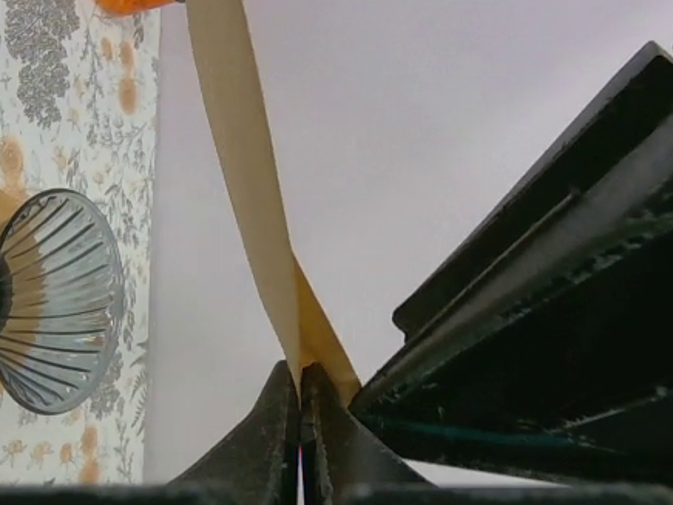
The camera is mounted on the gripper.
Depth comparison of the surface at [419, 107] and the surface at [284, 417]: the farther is the surface at [419, 107].
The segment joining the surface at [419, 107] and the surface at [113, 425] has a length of 48.3 cm.
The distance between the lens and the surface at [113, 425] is 64.2 cm.
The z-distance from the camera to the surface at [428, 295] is 14.3 cm.
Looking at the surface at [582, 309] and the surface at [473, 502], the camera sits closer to the surface at [473, 502].
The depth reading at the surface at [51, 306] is 33.2 cm.
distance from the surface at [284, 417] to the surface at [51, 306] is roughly 27.6 cm
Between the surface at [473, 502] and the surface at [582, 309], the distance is 6.1 cm.
